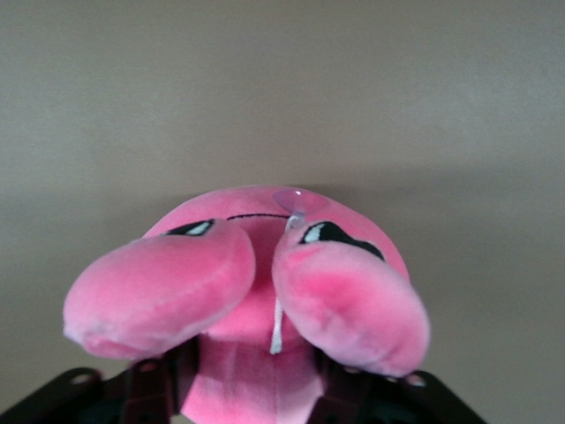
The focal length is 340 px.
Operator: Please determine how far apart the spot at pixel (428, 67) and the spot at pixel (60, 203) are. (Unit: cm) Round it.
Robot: about 31 centimetres
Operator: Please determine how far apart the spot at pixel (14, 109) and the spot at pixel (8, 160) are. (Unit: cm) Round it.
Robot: about 4 centimetres
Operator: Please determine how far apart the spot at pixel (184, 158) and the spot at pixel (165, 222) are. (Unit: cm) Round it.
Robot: about 8 centimetres
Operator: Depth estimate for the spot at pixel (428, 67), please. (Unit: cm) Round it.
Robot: about 26 centimetres
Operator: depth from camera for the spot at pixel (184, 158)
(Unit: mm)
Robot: about 268 millimetres
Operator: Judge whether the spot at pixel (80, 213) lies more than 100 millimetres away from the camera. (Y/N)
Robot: Y
